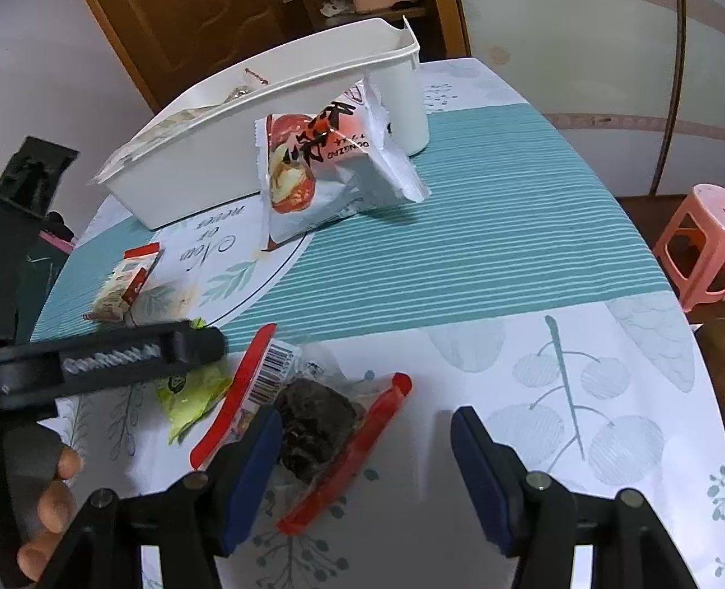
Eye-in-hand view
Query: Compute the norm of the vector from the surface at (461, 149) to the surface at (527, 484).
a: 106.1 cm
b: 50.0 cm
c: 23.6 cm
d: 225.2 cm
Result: c
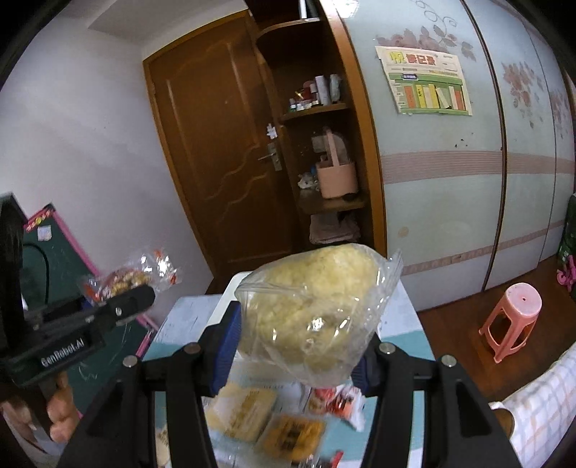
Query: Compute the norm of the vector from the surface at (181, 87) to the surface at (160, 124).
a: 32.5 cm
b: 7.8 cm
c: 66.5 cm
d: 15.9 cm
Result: a
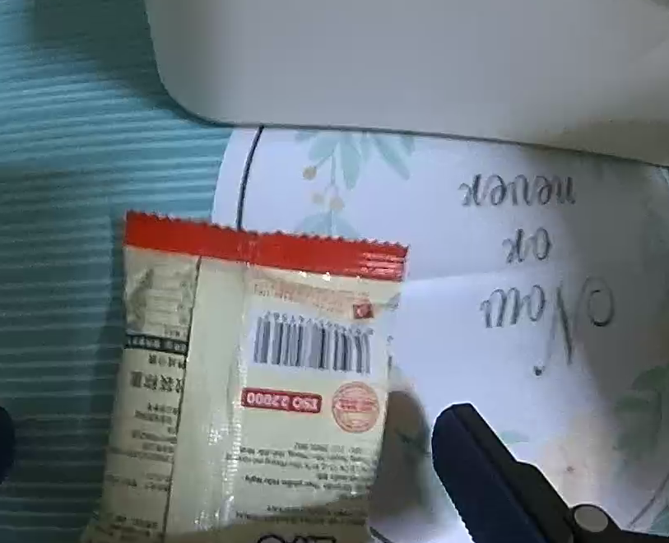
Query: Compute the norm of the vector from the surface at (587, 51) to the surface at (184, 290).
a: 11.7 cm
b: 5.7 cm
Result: a
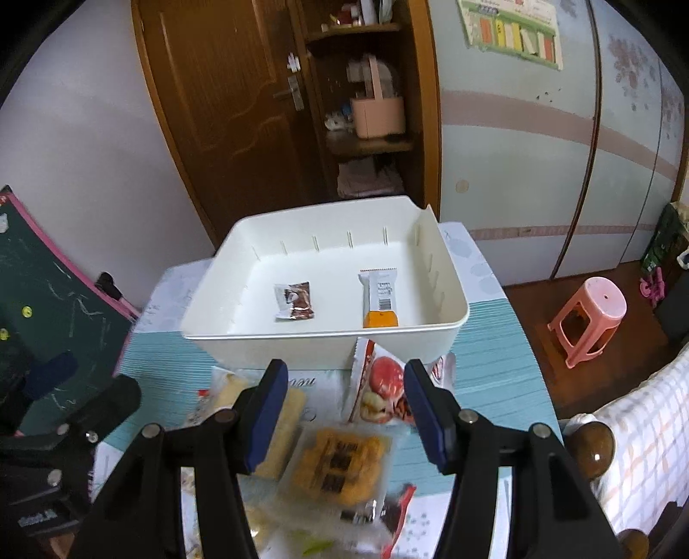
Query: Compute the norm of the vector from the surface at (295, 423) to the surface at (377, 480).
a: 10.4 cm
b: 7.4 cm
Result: a
